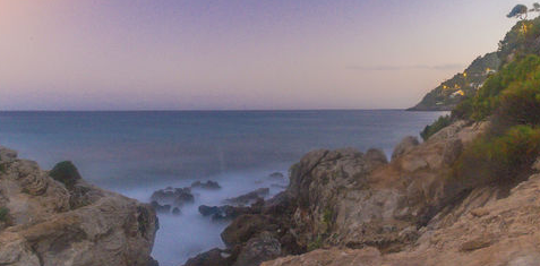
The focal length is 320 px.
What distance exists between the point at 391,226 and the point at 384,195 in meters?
1.70

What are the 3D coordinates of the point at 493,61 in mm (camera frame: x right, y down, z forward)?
(21522, -6905, 31049)

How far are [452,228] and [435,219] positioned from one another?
14.7ft

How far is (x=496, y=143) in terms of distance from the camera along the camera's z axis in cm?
819

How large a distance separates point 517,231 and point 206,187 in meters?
27.7

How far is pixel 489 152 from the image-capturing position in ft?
26.9

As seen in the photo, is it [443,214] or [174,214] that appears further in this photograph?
[174,214]

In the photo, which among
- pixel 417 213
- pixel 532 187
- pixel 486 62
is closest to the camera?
pixel 532 187

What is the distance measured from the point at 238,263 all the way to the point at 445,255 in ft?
29.9

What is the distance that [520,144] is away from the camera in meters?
7.77

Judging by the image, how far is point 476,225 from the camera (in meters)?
4.61

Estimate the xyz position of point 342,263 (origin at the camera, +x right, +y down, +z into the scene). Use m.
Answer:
(0.97, 1.74, 4.41)

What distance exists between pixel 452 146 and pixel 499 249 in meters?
9.03

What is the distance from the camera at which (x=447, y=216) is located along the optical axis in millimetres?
8306

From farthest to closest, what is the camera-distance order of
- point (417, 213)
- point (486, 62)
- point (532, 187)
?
1. point (486, 62)
2. point (417, 213)
3. point (532, 187)

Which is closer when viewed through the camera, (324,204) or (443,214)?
(443,214)

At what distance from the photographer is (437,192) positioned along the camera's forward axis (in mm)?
10492

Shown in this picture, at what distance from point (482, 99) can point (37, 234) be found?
59.3 feet

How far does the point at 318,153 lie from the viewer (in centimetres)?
1833

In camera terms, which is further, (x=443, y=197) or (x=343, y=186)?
(x=343, y=186)

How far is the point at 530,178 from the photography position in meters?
6.66

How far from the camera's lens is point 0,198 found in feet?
23.8

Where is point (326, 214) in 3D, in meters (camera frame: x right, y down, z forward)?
(2.35, 3.37, 13.59)
